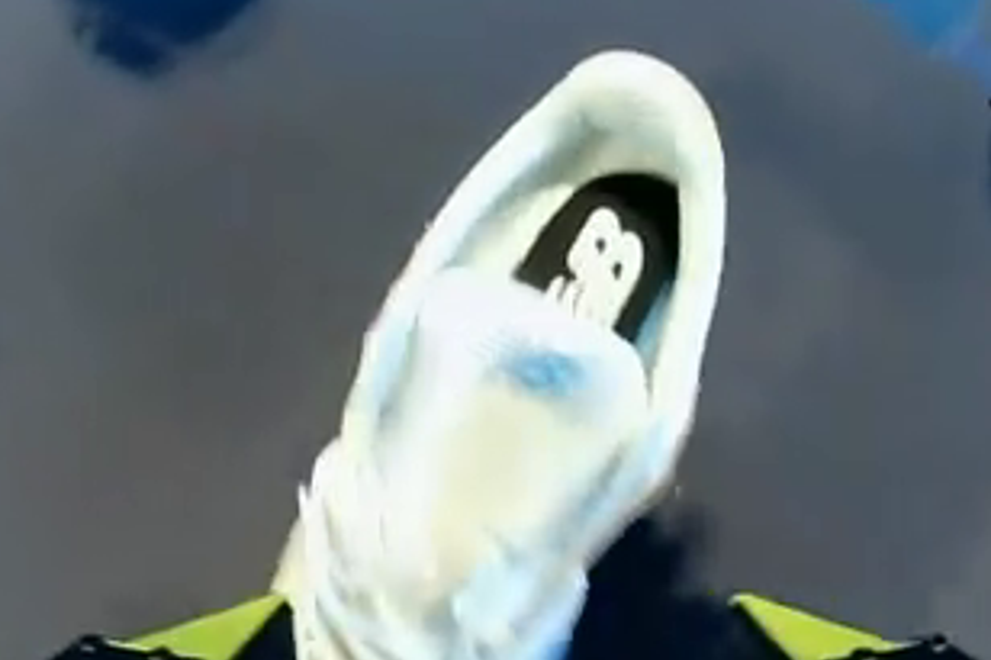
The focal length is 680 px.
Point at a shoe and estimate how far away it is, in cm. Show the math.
Pixel: (516, 413)
Edge pixels: (361, 367), (630, 520)
Apparent size = sqrt((630 - 361)**2 + (520 - 367)**2) = 309 px
True size ~ 8.2 cm
Depth = focal length * true size / apparent size = 680 * 8.2 / 309 = 18.0 cm
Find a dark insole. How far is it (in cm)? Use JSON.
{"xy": [603, 259], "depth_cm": 24.3}
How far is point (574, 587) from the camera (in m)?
0.171
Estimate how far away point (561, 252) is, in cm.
24.8
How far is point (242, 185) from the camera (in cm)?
30.4
